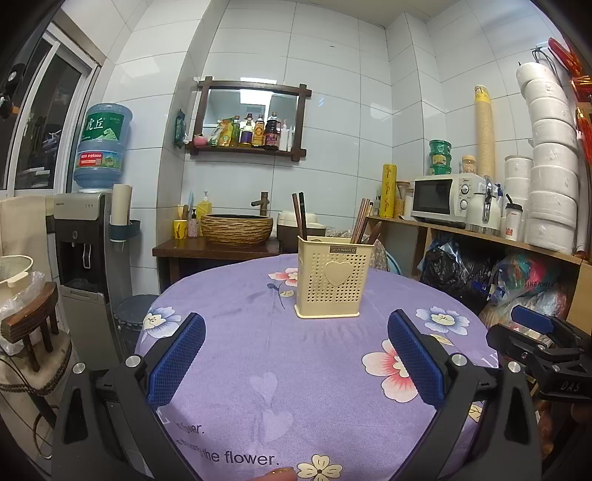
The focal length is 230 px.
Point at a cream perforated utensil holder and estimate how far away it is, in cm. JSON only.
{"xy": [332, 266], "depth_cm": 41.4}
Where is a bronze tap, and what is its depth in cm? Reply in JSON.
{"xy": [263, 201], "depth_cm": 132.5}
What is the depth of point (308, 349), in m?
0.330
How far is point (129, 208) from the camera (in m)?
0.743
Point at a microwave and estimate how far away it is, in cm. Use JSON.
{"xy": [440, 197], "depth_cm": 98.6}
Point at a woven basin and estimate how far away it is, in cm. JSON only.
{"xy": [231, 229], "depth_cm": 98.9}
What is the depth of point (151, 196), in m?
0.898
